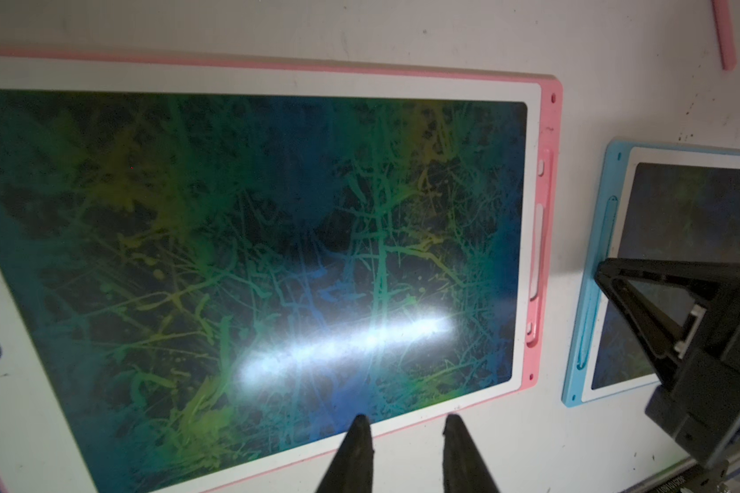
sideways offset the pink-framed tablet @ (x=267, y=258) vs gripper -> Left by 66 mm
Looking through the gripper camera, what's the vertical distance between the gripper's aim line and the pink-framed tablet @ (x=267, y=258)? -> Up by 27 mm
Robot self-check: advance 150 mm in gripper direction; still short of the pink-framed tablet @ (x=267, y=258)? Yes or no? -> No
